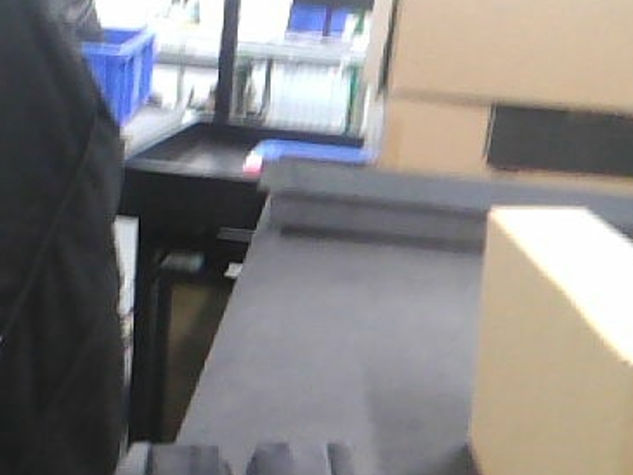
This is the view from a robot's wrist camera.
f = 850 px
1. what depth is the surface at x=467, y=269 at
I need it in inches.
36.4
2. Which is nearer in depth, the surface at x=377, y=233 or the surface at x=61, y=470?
surface at x=61, y=470
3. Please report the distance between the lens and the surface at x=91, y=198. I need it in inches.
33.7
